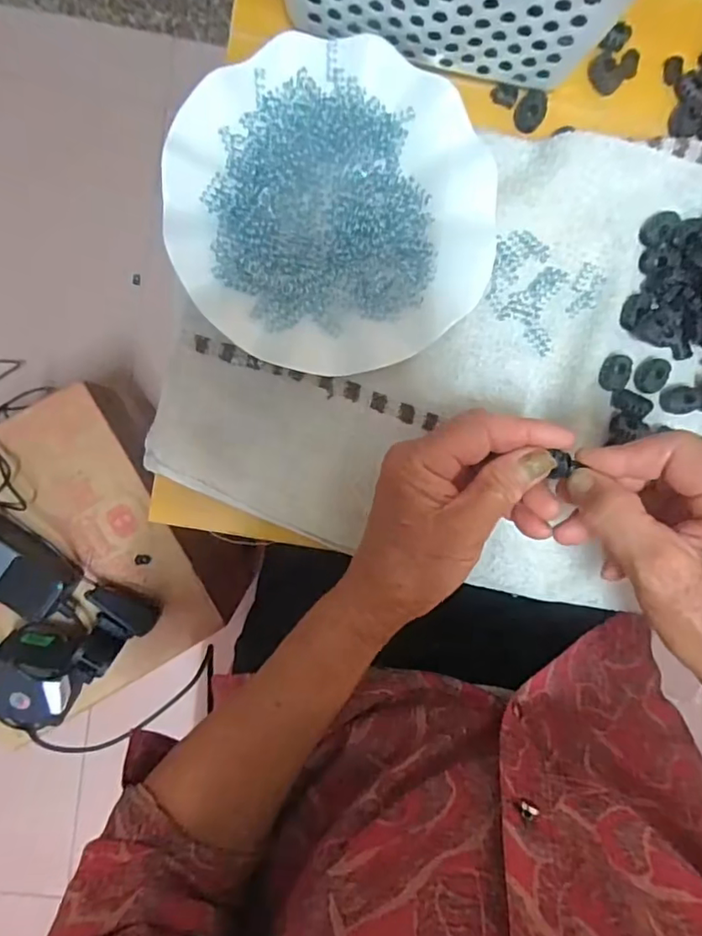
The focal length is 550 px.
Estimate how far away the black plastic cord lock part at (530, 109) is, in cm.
33.7
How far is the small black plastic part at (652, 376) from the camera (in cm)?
34.1
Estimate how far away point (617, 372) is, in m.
0.335
